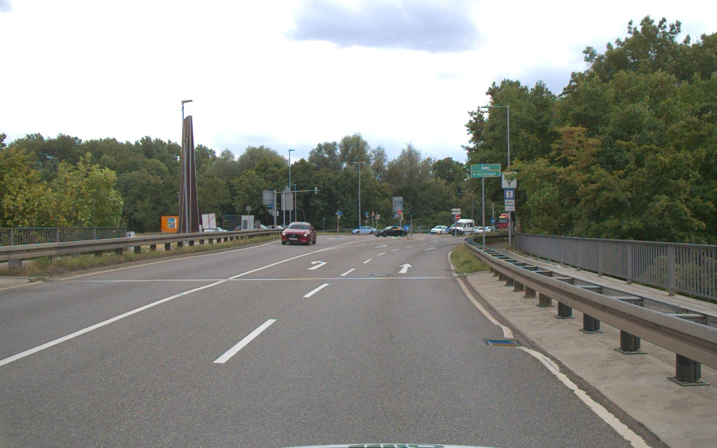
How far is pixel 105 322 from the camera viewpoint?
8.61m

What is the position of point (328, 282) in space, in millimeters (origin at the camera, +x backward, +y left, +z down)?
(-15572, 940, 1525)

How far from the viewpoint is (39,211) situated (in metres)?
22.2

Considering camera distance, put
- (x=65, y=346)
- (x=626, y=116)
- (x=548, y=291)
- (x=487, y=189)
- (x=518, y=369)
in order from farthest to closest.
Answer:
(x=487, y=189), (x=626, y=116), (x=548, y=291), (x=65, y=346), (x=518, y=369)

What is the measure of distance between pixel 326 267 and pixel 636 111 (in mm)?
19013

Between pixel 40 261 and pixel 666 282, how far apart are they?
1425cm

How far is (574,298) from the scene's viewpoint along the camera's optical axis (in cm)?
801

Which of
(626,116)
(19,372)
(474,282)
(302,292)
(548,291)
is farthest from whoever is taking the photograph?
(626,116)

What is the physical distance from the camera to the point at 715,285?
10.3 metres

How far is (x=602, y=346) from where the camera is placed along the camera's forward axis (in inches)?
283

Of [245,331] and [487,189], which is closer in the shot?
[245,331]

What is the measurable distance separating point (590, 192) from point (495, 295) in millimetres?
15310

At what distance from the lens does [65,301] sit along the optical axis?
35.0ft

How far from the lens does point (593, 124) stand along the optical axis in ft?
107

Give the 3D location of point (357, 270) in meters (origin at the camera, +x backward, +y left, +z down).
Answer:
(-20.09, 0.21, 1.58)

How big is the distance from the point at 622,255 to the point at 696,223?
1110 centimetres

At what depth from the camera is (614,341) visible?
7414mm

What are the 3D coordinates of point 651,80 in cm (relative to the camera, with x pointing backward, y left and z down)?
(-3403, -1620, -752)

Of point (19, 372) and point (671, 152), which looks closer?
point (19, 372)

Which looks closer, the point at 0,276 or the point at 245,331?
the point at 245,331

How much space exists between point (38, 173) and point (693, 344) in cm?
2885

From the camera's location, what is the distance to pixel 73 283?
44.6 ft

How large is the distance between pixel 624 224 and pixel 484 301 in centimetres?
1412
